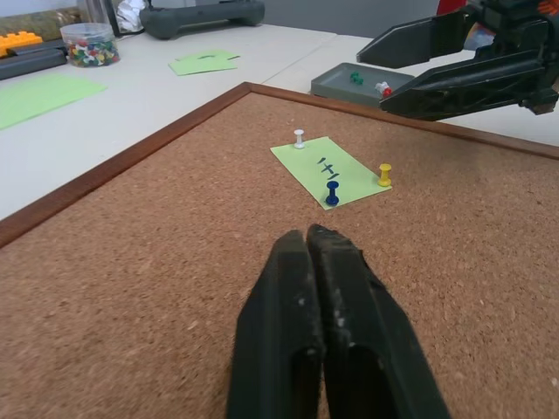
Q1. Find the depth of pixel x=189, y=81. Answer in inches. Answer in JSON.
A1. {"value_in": 15.3}

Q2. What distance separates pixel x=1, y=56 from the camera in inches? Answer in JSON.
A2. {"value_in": 17.0}

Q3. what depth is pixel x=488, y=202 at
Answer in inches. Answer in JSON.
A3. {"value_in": 7.9}

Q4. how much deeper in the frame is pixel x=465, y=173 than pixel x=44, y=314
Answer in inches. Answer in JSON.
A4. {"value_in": 3.4}

